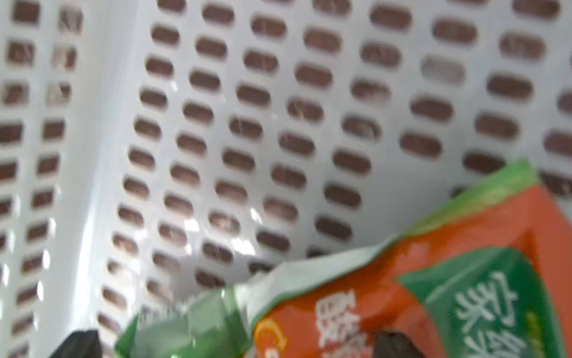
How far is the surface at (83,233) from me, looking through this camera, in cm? About 14.0 cm
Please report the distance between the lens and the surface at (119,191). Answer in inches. About 5.4 in
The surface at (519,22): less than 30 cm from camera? Yes
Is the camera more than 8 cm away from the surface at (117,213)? Yes
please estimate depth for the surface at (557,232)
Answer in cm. About 11.1 cm
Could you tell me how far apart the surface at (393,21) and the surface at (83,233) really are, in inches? About 4.5 in
